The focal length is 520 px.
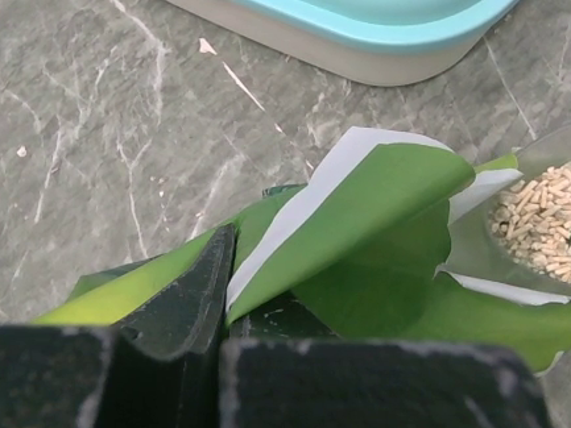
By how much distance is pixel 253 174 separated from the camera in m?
0.380

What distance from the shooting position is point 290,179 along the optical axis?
37.5 centimetres

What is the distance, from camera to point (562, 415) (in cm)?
30.2

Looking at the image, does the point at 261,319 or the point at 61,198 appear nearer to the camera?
the point at 261,319

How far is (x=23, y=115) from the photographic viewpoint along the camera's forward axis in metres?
0.431

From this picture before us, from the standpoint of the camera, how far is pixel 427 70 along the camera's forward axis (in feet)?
1.169

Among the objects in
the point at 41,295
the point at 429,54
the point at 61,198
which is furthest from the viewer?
the point at 61,198

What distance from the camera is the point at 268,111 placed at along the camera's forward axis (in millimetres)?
397

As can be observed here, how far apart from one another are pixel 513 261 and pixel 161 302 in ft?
0.383

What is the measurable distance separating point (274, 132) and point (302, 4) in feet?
0.348

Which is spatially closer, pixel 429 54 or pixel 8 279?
pixel 429 54

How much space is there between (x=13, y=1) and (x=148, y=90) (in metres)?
0.198

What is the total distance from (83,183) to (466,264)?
322 mm

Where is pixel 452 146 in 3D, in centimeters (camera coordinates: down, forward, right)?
(-4.7, 36.6, 11.7)

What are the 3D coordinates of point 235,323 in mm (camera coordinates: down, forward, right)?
(18, 84, -8)

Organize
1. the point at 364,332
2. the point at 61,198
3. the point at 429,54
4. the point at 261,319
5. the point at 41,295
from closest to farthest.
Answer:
the point at 261,319, the point at 364,332, the point at 429,54, the point at 41,295, the point at 61,198

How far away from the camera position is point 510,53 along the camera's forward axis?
1.261 feet

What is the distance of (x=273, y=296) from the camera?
0.313 ft

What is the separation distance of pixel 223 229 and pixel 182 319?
59 millimetres

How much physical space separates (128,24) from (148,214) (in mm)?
189

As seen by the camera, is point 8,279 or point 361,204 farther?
point 8,279

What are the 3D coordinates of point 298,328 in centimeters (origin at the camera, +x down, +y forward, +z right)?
(1.8, 8.1, 0.2)

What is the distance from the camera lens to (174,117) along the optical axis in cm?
40.8
